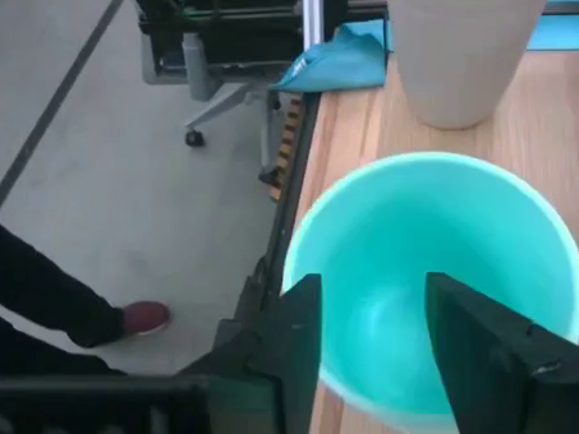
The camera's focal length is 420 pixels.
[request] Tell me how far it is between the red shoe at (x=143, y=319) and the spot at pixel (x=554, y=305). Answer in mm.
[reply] 1299
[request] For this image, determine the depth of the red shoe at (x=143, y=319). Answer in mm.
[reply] 1278
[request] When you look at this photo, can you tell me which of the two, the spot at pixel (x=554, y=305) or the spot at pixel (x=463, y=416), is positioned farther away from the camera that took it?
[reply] spot at pixel (x=554, y=305)
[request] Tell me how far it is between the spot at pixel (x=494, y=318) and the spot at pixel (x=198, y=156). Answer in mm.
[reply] 1605
